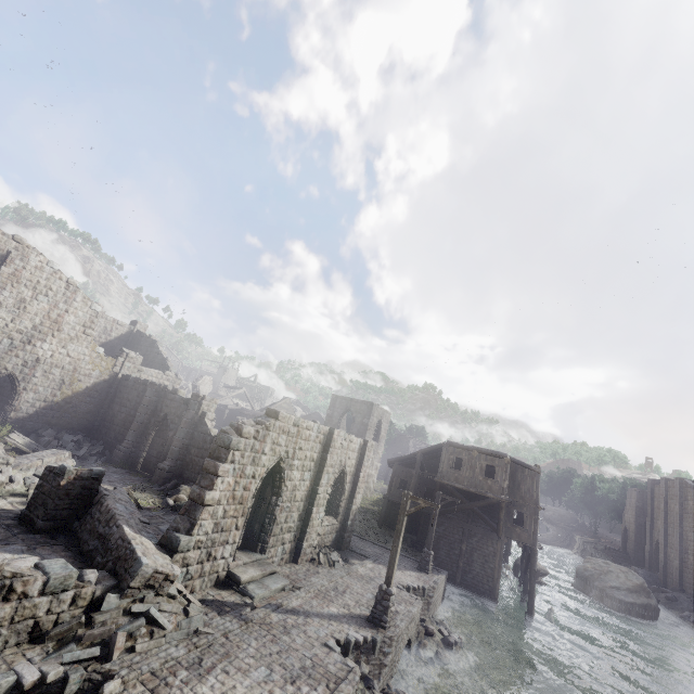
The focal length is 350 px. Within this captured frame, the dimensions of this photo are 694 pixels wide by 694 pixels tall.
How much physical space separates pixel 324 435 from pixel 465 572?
56.3 ft

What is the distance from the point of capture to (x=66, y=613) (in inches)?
327

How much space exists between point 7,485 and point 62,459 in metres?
4.84

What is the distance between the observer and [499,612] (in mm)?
23672

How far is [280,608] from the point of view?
12.2 meters

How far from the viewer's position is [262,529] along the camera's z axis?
1504cm

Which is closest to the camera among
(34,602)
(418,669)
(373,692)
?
(34,602)

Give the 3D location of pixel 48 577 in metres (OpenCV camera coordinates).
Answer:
(-6.81, 5.25, 7.91)

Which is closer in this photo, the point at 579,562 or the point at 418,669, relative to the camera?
the point at 418,669

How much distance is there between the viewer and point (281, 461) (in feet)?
50.0

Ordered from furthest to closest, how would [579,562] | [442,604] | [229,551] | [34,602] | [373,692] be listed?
[579,562] → [442,604] → [229,551] → [373,692] → [34,602]

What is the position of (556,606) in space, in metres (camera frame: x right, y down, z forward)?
(17.75, 21.97, 29.36)

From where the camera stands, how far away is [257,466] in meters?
13.8

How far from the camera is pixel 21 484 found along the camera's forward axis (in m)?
14.5

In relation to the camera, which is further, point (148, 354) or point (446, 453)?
point (148, 354)

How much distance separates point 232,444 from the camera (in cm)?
1242

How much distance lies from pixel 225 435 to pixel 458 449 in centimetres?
2016

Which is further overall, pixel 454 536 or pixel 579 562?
pixel 579 562

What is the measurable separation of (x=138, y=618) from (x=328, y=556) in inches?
439

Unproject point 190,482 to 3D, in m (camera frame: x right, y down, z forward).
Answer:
(-9.68, 8.34, 21.44)

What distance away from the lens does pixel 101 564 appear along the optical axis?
33.0ft

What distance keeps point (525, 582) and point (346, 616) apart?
22510 mm

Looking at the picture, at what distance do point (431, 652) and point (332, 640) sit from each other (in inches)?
283
